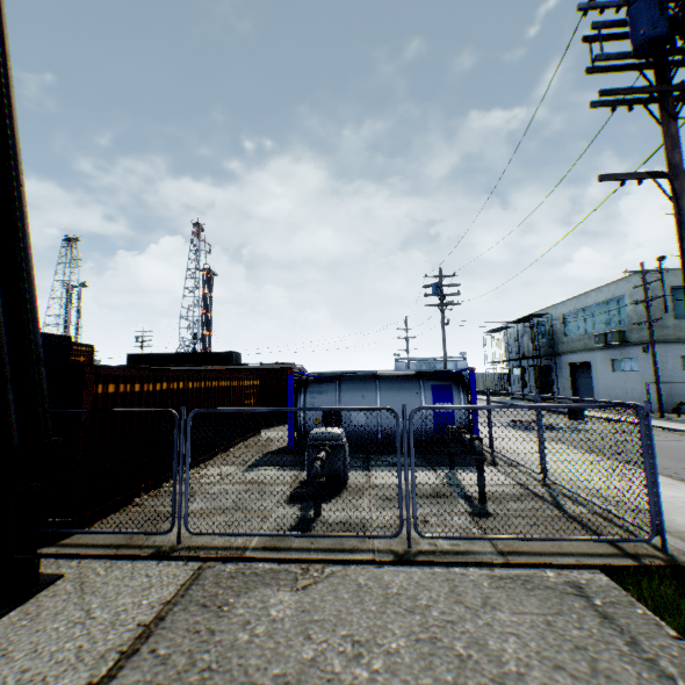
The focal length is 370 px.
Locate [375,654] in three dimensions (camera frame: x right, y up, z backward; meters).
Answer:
(0.25, -2.43, -2.98)

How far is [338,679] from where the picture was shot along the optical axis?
107 inches

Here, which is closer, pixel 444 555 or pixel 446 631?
pixel 446 631

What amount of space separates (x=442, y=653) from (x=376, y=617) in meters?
0.65

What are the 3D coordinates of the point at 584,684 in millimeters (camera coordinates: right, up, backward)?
(1675, -2372, -2705)

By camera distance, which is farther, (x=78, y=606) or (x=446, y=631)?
(x=78, y=606)

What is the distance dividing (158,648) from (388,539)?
402cm

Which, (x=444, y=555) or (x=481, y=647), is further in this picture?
(x=444, y=555)

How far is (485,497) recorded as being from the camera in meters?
8.23

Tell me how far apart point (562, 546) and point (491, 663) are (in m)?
3.94

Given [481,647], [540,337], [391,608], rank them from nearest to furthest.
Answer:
1. [481,647]
2. [391,608]
3. [540,337]

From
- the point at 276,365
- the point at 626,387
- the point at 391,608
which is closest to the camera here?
the point at 391,608

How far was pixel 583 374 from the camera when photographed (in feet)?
115

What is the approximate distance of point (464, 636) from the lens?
10.4ft

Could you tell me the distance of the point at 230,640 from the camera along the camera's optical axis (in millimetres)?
3129

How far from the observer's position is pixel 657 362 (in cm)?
2625

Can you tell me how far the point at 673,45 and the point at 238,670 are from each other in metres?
10.5

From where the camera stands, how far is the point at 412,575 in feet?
13.6

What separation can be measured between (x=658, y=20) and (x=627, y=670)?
340 inches

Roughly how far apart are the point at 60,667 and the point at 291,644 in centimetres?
174

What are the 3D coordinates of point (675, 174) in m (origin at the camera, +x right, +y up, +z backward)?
(5.49, 2.78, -6.23)

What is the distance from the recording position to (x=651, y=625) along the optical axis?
10.9 feet

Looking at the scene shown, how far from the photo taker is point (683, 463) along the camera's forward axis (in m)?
12.3
